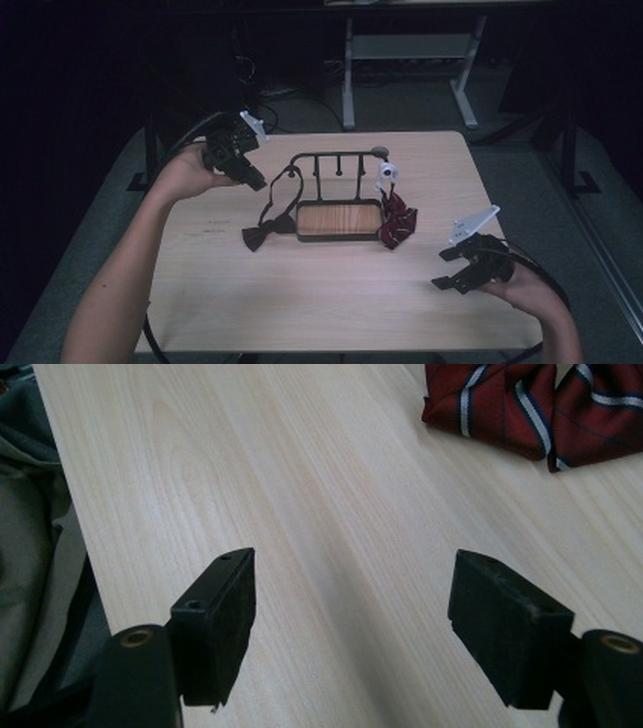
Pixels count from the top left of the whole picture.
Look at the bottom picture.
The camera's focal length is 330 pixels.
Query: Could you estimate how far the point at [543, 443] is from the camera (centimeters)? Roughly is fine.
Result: 16
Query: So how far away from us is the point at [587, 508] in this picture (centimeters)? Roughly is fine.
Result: 17
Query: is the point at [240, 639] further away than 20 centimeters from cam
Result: no
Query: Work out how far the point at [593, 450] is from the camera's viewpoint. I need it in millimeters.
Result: 164
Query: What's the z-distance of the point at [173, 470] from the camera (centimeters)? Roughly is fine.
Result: 20
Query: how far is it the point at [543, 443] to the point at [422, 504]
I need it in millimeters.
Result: 66
